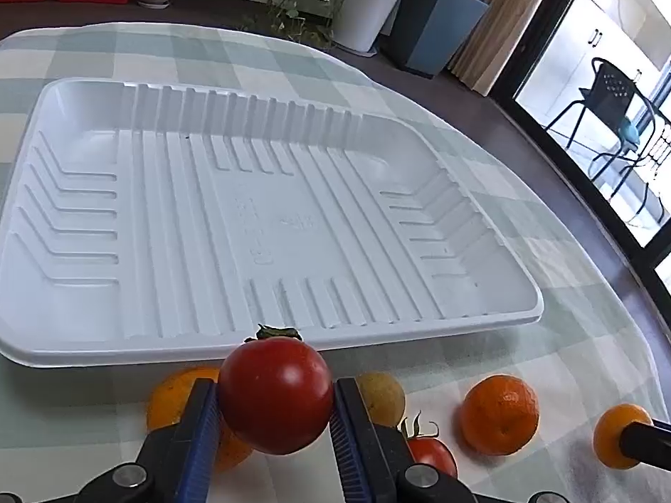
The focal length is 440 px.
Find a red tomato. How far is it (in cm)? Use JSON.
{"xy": [273, 385], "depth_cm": 10.4}
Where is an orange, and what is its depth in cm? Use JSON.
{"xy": [499, 414], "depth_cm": 16.4}
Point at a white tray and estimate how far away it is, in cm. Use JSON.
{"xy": [171, 218], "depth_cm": 21.2}
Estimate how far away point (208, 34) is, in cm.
38.6
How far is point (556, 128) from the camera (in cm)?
214.5
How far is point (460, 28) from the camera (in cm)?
174.3
